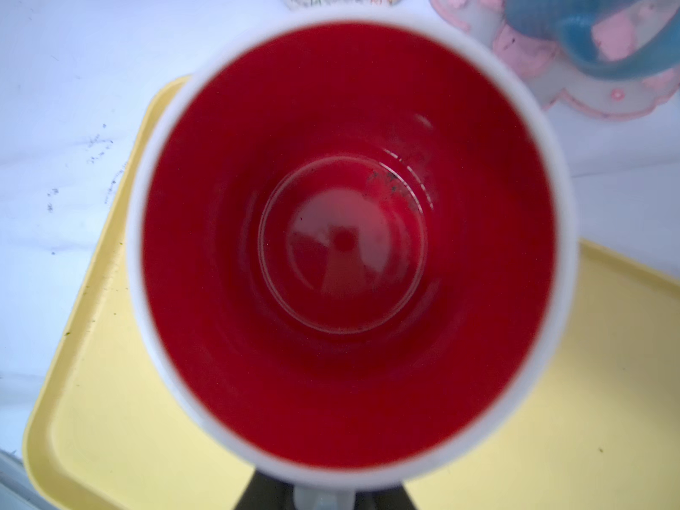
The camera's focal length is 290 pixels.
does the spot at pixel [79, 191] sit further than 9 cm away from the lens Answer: Yes
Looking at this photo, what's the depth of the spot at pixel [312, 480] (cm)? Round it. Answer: Around 5 cm
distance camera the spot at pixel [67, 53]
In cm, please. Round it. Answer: Around 18 cm
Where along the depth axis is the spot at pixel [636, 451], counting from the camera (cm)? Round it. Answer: Around 18 cm
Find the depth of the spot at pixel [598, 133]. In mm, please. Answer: Around 173 mm
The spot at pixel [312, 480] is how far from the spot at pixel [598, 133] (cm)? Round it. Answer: Around 22 cm
